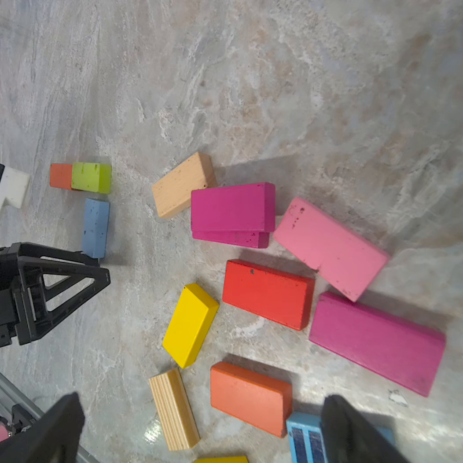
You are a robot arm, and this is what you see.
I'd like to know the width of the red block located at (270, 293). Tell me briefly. It's about 3.2 centimetres across.
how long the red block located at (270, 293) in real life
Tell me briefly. Looks like 6.2 centimetres.
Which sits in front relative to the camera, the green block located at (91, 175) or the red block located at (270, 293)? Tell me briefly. The red block is closer.
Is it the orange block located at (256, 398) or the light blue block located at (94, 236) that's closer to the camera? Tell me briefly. The orange block, it seems.
